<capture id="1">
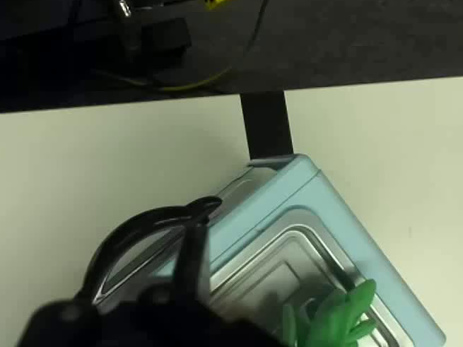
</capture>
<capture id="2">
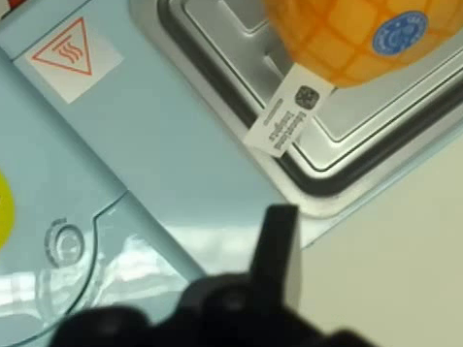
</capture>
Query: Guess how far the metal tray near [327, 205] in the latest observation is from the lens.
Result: 35.7 centimetres
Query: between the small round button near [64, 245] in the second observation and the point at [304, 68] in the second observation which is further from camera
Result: The small round button near [64, 245] in the second observation
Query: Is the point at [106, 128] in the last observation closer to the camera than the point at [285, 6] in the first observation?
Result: Yes
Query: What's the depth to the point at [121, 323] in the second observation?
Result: 11.4 centimetres
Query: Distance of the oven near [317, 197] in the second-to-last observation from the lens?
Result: 36.3 centimetres
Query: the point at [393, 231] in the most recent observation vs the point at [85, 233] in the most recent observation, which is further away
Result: The point at [393, 231] in the most recent observation
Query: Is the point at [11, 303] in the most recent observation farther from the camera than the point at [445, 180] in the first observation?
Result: No
